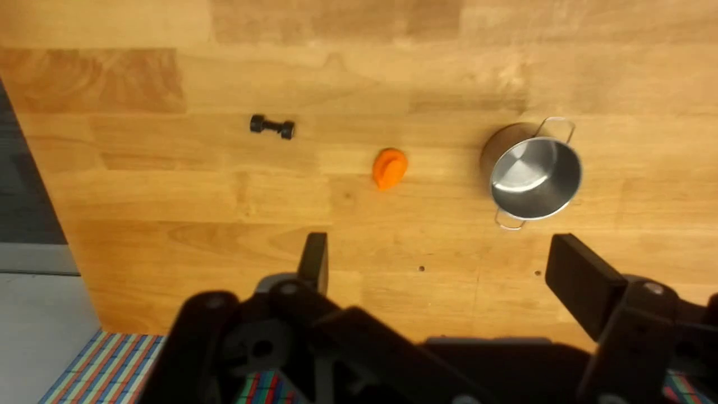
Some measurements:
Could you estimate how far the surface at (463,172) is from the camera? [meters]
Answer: Approximately 0.513 m.
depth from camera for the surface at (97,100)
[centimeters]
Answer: Close to 51.2 cm.
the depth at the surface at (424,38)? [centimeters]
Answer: The surface at (424,38) sits about 44.9 cm away.
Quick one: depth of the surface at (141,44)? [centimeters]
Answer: Depth: 47.7 cm.
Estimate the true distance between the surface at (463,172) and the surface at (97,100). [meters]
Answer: 0.464 m
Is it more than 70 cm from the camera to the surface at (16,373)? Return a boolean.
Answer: True
